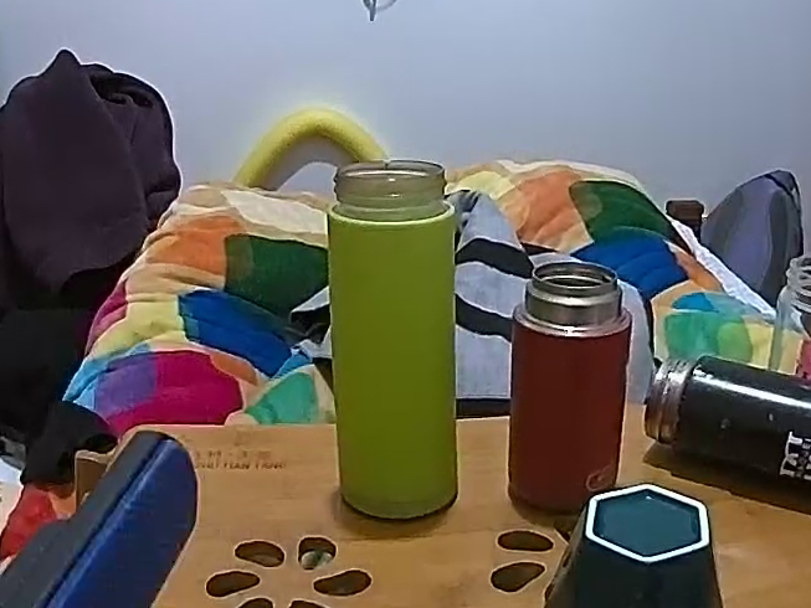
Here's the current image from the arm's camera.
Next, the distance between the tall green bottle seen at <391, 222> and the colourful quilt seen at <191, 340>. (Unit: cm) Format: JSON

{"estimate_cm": 49.8}

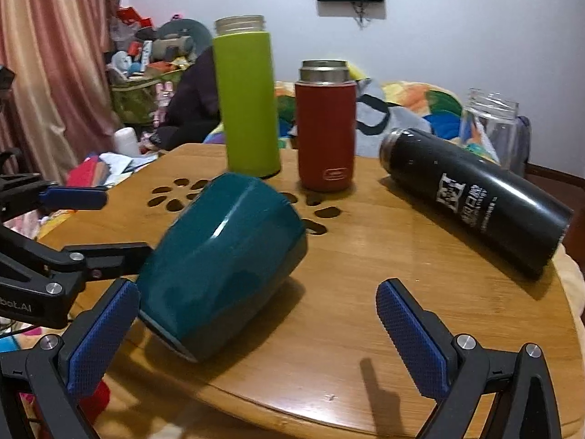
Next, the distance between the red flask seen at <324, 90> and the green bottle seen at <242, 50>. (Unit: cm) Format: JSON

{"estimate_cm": 9.2}

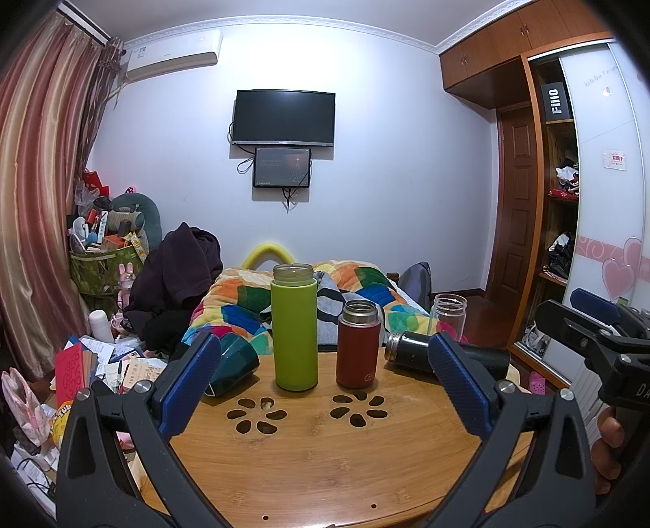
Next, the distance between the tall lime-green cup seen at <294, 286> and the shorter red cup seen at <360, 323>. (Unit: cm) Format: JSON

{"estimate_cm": 9.8}

